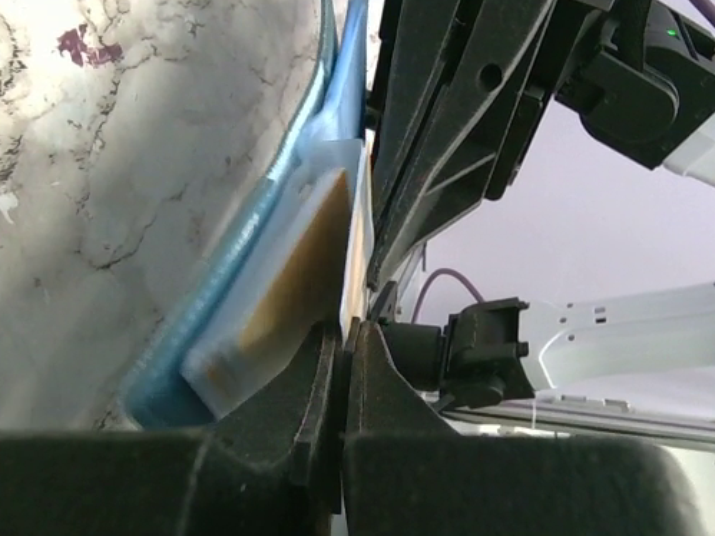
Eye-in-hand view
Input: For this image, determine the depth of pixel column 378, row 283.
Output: Around 19.4 cm
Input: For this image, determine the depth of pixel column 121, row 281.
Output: Around 17.7 cm
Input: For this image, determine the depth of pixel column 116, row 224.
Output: Around 17.3 cm
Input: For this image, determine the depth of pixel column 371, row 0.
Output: Around 44.4 cm
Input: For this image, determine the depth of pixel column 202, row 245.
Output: Around 22.5 cm
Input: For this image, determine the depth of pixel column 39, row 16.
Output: Around 13.8 cm
